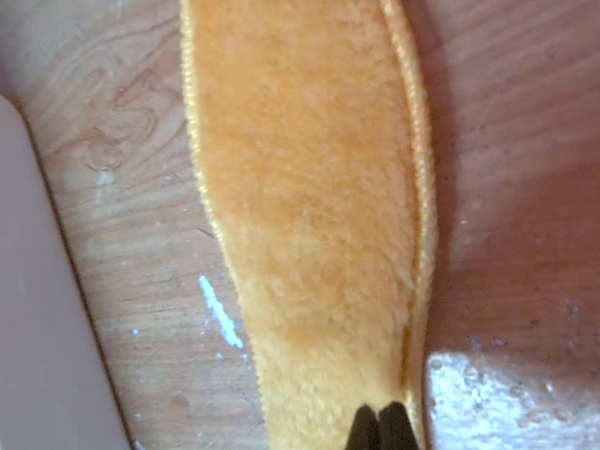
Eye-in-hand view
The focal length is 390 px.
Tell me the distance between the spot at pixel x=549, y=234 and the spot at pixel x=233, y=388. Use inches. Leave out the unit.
4.9

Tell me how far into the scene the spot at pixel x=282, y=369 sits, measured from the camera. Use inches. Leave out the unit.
5.2

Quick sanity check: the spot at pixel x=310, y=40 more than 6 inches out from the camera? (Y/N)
N

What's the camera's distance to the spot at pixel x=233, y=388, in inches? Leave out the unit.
6.2

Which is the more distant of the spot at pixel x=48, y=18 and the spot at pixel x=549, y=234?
spot at pixel x=48, y=18

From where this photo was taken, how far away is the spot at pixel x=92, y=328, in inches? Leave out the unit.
7.8

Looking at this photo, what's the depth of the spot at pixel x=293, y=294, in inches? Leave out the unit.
4.8

